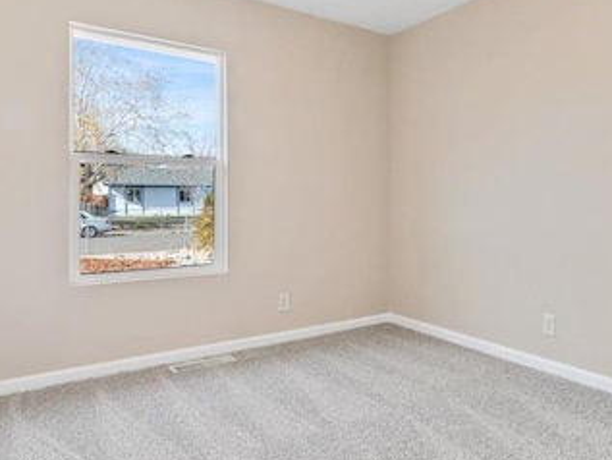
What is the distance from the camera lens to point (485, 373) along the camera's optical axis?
3021mm

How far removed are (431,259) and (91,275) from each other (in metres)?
2.36

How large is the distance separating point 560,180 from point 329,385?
73.0 inches

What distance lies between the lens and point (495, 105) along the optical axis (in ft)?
10.9

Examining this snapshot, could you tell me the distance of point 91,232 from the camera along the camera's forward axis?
333 centimetres

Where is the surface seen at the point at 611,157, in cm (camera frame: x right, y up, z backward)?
(171, 40, -257)

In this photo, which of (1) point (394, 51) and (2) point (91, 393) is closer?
(2) point (91, 393)

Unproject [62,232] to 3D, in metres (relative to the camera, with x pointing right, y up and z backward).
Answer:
(-1.37, -0.01, -3.20)

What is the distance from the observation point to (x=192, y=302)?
3.62 m

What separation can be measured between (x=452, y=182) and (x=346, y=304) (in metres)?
1.34

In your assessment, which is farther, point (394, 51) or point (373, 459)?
point (394, 51)

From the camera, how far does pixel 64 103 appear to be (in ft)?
10.4

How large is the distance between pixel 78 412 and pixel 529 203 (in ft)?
9.22

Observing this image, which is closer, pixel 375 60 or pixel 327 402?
pixel 327 402

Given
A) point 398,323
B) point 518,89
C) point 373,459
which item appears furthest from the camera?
point 398,323

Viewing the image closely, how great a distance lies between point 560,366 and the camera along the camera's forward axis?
9.48 ft

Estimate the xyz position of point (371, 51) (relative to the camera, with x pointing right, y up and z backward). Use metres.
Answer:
(0.59, 1.53, -4.25)

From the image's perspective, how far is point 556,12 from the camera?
2841 mm

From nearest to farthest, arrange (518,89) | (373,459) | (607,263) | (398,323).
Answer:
(373,459) < (607,263) < (518,89) < (398,323)

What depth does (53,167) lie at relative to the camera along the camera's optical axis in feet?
10.4

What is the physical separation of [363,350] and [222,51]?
7.63 feet

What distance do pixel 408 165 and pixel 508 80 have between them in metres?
1.17

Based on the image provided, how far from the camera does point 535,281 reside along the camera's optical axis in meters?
3.06
